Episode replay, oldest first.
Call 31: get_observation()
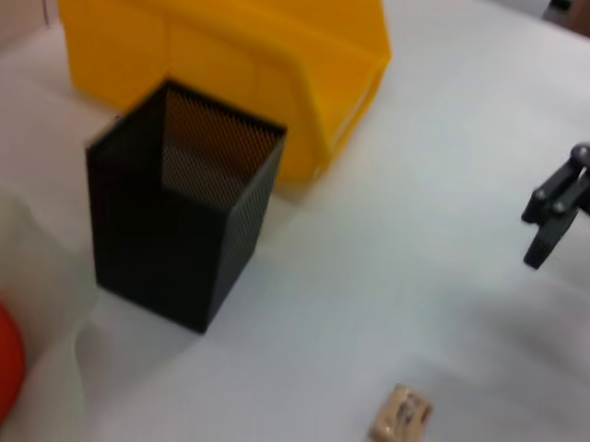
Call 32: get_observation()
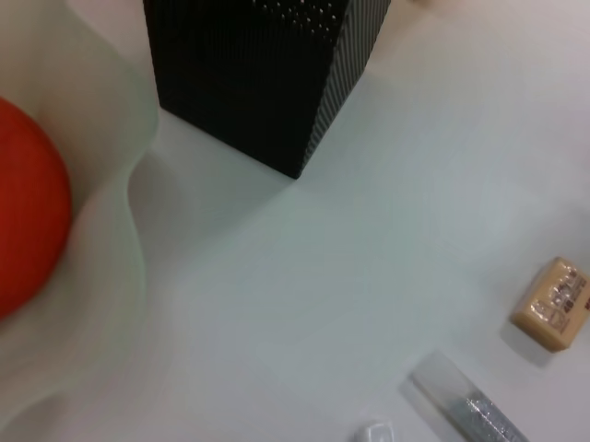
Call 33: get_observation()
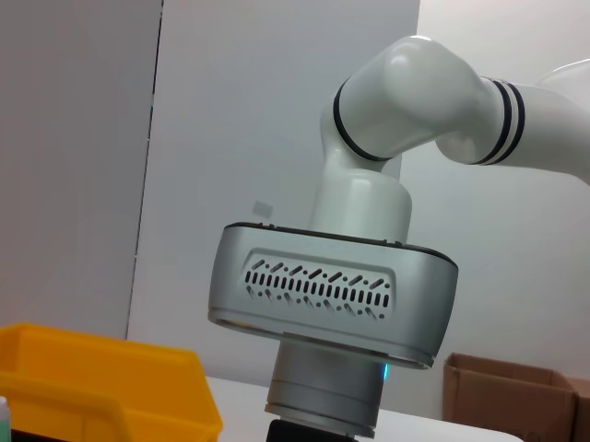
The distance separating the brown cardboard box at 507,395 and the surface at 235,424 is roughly 190 centimeters.
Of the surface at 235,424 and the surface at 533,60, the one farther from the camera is the surface at 533,60.
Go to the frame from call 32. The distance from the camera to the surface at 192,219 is 23 centimeters.
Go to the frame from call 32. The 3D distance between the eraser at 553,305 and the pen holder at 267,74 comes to 14 centimeters.
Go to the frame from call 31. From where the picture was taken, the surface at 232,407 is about 30 centimeters away.
